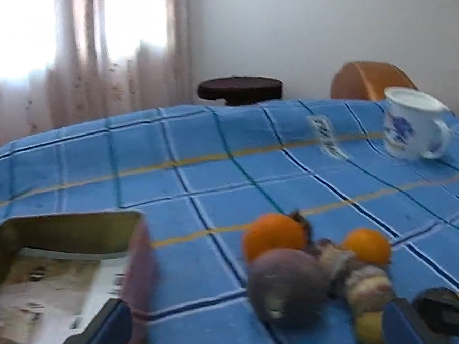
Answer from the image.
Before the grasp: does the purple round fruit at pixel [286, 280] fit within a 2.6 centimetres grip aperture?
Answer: nope
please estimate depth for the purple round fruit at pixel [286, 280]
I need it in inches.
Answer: Around 7.0 inches.
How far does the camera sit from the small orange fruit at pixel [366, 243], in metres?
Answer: The camera is 0.227 metres from the small orange fruit at pixel [366, 243].
